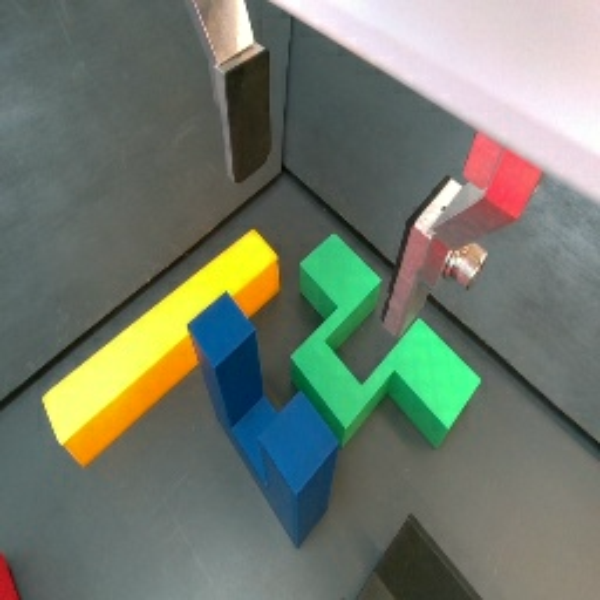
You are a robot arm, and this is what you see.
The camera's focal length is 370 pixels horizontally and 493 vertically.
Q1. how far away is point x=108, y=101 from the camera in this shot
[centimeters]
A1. 33.1 cm

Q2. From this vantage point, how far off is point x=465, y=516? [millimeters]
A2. 262 mm

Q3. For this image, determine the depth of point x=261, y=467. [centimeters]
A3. 24.5 cm

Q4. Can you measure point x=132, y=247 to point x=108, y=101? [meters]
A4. 0.100 m

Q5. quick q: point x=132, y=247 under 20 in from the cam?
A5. Yes

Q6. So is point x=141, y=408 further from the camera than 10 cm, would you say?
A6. Yes

